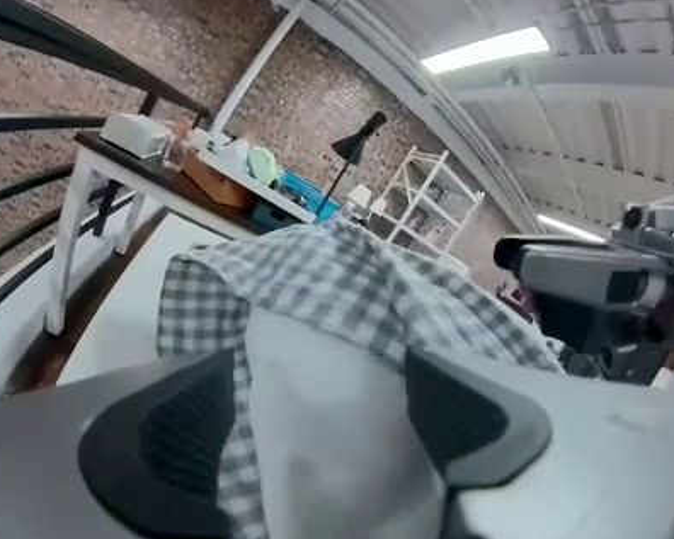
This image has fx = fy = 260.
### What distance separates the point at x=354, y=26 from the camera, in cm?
210.6 centimeters

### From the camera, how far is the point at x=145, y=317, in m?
0.218 meters

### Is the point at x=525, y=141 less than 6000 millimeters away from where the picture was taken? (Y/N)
Y

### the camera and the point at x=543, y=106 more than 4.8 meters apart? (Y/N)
N

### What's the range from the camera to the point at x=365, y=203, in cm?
240.2 centimeters

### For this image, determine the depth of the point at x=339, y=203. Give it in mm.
3118 millimeters

